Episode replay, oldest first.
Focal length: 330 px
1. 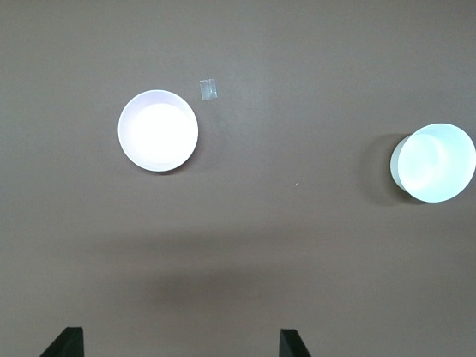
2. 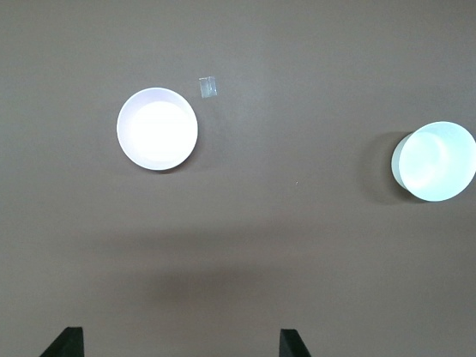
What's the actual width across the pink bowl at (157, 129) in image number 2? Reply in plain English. It's about 4.9 inches across.
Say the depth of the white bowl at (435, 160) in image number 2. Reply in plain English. Around 20.8 inches.
